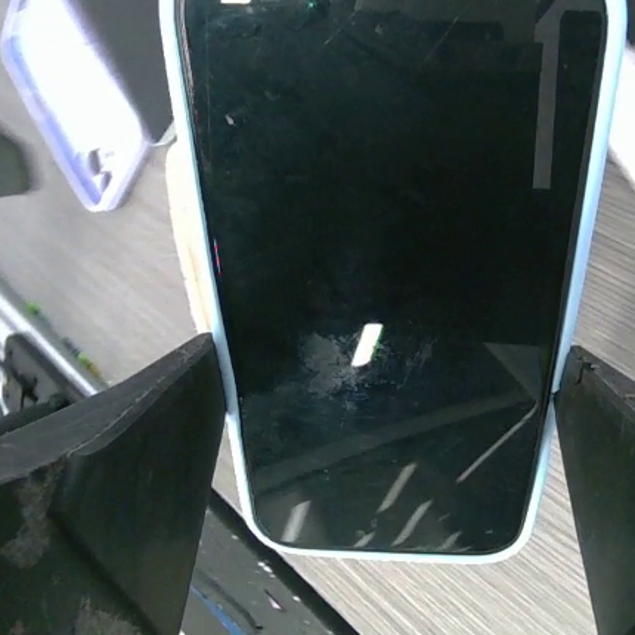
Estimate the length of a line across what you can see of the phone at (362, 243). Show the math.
Real span ≈ 7.5 cm
Opposite edges: (195, 243), (588, 243)
Span in pixels = 588 - 195 = 393 px
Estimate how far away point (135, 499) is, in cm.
9.4
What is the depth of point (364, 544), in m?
0.166
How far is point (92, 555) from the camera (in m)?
0.081
